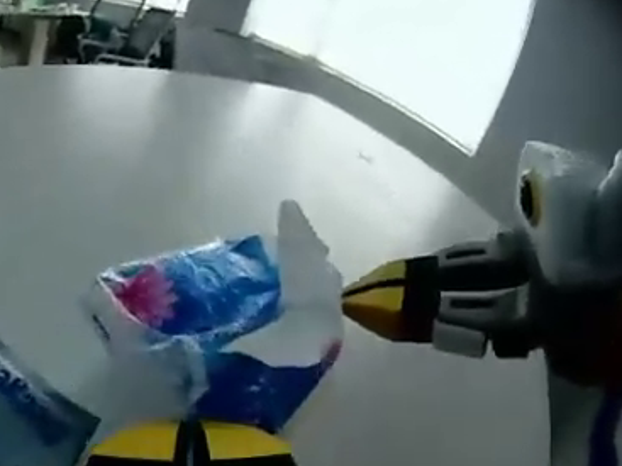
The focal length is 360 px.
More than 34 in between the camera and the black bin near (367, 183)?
I can't find the black bin in this picture.
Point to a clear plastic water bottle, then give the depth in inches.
I can't spot any clear plastic water bottle.
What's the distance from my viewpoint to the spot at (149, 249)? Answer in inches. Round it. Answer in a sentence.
From the viewpoint of this photo, the spot at (149, 249) is 10 in away.
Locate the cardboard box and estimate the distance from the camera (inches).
I can't find the cardboard box in this picture.
